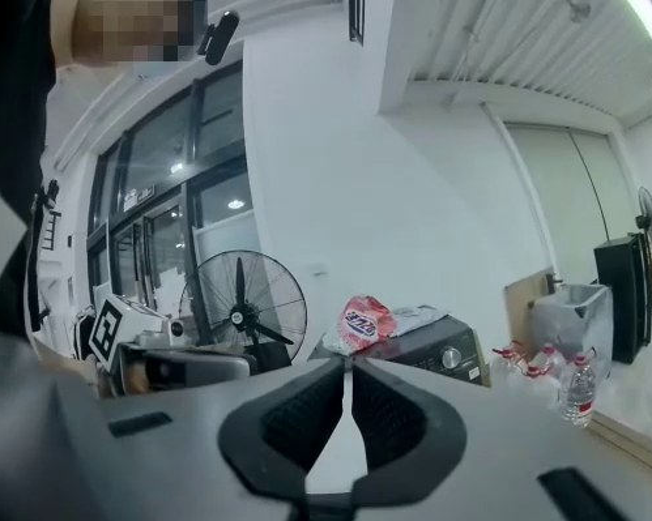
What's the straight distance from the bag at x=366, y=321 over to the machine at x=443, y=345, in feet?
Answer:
about 1.0 ft
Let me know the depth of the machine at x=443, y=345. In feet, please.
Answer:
about 1.7 ft
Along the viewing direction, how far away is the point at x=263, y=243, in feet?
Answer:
about 4.8 ft
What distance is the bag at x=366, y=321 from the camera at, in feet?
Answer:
about 2.4 ft
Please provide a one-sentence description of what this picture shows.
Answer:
A black gripper is seen in the foreground of a white-walled room containing a large fan, a dark appliance with a red and white package on top, several clear bottles, and tall dark-framed windows, with part of a person visible at the upper left.
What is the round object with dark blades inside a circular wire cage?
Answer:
It is an electric fan.
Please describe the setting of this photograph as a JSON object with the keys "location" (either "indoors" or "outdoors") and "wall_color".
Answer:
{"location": "indoors", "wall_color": "white"}
